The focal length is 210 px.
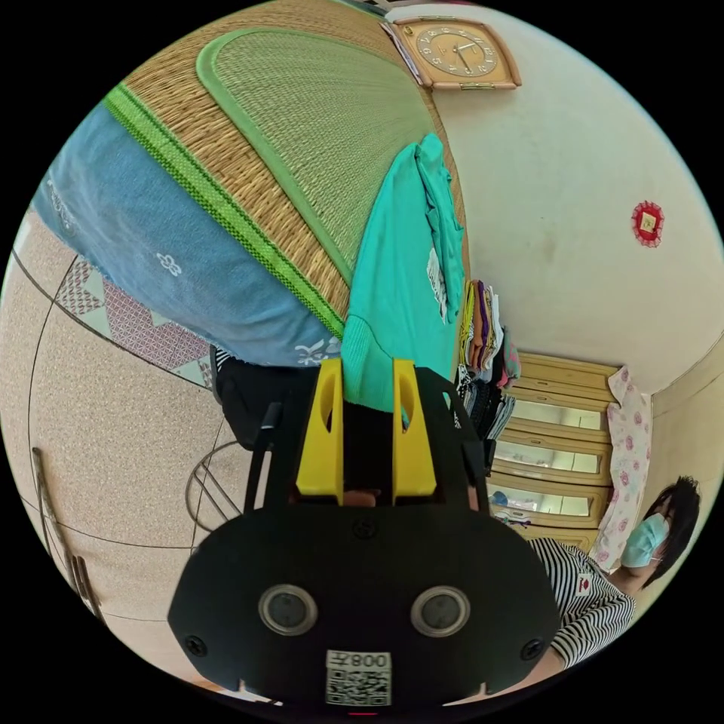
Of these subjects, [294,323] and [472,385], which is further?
[472,385]

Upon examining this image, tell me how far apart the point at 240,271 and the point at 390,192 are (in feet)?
0.73

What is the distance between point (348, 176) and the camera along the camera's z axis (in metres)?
0.16

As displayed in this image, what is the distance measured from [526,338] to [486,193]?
4.584ft

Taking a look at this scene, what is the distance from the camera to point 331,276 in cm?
17.0

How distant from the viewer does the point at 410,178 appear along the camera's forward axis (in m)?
0.30

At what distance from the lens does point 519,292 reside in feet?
3.93

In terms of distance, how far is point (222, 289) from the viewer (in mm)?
132

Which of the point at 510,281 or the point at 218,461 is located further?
the point at 510,281

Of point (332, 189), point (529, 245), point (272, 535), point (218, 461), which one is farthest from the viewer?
point (529, 245)

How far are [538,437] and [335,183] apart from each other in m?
2.17

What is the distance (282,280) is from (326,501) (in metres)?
0.13

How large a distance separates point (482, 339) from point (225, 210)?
3.815 ft

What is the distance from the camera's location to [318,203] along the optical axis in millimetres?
138

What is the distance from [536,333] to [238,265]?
2110 mm

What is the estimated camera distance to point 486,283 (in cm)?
126.6

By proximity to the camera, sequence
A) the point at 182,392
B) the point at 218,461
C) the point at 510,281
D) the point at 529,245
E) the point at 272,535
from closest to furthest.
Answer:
the point at 272,535 < the point at 182,392 < the point at 218,461 < the point at 529,245 < the point at 510,281

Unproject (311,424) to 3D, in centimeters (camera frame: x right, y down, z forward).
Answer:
(-2.1, 2.3, 8.2)

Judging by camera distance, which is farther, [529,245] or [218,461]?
[529,245]

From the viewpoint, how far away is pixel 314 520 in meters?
0.05

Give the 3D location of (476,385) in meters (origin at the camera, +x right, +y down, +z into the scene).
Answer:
(0.827, 0.134, 1.419)

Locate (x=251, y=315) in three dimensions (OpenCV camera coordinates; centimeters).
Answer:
(-9.4, -4.3, 16.1)

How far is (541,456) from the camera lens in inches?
54.50
